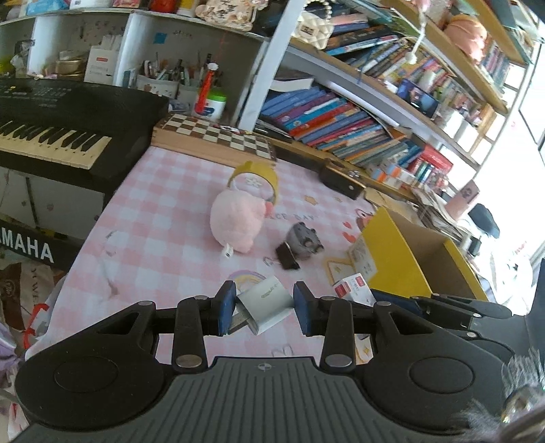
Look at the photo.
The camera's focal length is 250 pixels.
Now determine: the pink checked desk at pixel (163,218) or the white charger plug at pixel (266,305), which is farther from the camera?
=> The pink checked desk
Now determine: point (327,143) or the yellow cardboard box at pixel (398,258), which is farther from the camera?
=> Point (327,143)
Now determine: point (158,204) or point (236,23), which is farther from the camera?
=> Point (236,23)
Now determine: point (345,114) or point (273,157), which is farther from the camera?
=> Point (345,114)
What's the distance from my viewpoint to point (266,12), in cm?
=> 49 cm
